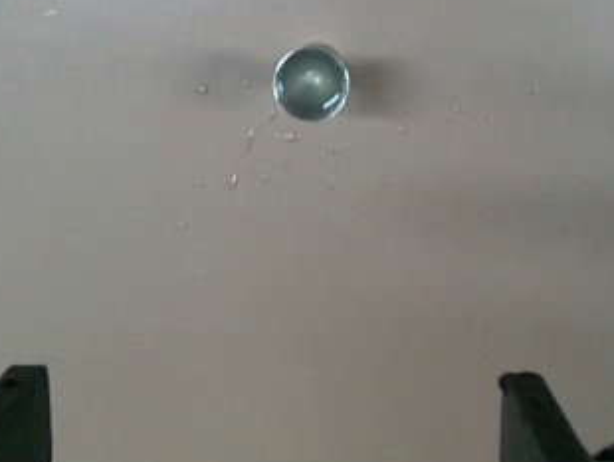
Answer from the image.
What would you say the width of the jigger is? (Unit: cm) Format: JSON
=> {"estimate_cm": 4.9}
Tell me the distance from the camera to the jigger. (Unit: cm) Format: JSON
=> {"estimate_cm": 49.1}
